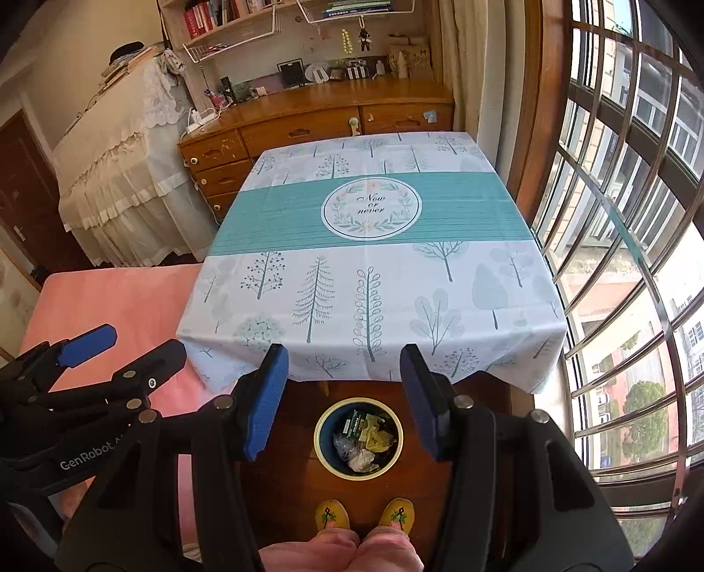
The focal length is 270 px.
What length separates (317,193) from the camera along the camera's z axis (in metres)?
0.589

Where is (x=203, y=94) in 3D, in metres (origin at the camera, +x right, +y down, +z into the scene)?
(-0.721, -0.937, 1.019)

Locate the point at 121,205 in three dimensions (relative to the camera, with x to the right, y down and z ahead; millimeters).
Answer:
(-1270, -408, 1120)

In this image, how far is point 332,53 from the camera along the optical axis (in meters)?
1.005

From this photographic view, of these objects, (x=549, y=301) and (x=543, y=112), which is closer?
(x=549, y=301)

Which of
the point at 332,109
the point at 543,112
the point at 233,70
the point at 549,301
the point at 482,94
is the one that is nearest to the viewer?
the point at 549,301

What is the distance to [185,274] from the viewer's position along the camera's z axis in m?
0.696

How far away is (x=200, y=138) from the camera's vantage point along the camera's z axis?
3.120ft

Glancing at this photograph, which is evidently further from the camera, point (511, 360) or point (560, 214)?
point (560, 214)

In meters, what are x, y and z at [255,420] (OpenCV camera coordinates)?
(-0.029, 0.046, 0.076)

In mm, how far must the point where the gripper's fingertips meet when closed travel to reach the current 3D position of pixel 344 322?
257

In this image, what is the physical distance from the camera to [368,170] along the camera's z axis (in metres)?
0.614

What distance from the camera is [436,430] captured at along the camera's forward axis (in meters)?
0.075

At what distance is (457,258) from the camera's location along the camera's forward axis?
1.367ft

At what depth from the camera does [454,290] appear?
1.252 feet

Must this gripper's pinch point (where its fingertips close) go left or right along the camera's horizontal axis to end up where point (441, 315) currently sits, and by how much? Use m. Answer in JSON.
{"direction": "right", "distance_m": 0.135}

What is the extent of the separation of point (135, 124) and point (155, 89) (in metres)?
0.200

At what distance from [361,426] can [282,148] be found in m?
0.889

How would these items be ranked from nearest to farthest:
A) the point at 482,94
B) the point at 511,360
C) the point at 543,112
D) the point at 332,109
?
the point at 511,360 → the point at 543,112 → the point at 482,94 → the point at 332,109

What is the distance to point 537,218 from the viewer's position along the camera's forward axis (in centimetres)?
73.6

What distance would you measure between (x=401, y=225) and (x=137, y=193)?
138.6cm

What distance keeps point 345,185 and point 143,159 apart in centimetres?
107.5

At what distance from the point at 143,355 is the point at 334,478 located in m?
0.906

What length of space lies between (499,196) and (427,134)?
0.335 meters

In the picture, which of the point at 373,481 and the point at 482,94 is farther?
the point at 373,481

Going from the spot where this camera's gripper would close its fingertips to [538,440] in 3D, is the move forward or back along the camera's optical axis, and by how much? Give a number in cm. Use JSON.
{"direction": "back", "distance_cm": 7.1}

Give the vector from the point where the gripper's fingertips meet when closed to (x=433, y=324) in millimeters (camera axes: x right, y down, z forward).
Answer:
(121, 28, 228)
